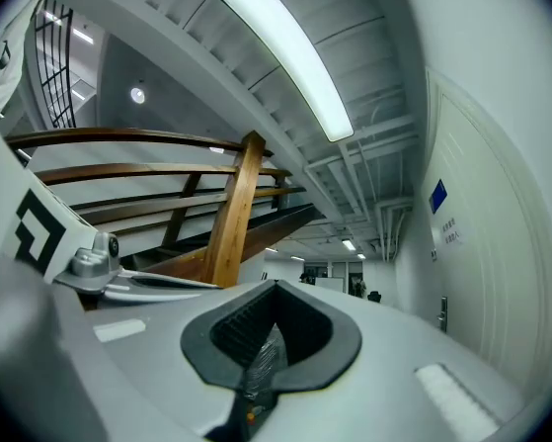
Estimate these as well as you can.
Prompt: Checking: how far is pixel <284, 149> from my camera right now?
Response: 119.5cm

Prompt: Which is the more faraway one, pixel <164, 180> or pixel <319, 129>?
Response: pixel <164, 180>

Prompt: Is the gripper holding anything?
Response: No object can be clearly seen held in the gripper.

Prompt: Tell me the distance from the camera to pixel <188, 204>.
Response: 64.1cm

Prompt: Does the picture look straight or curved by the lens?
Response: Curved, like a fisheye view

Prompt: What's the distance to the wooden post near <233, 219> from the camera position?
Response: 78.4cm

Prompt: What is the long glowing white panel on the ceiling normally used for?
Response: Lighting the room

